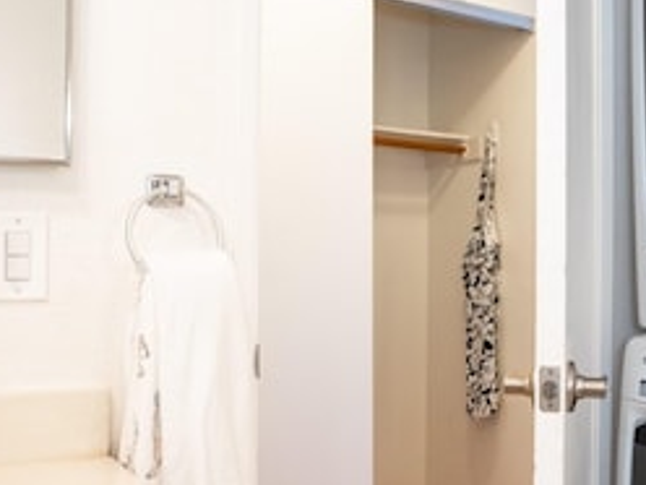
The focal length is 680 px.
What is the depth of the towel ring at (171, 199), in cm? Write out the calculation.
Opposite edges: (123, 243), (221, 219)
Actual span ≈ 17.4 cm
Span in pixels = √((221 - 123)² + (243 - 219)²) = 101 px
Depth = focal length · actual span / span in pixels = 680 · 17.4 / 101 = 117.1 cm
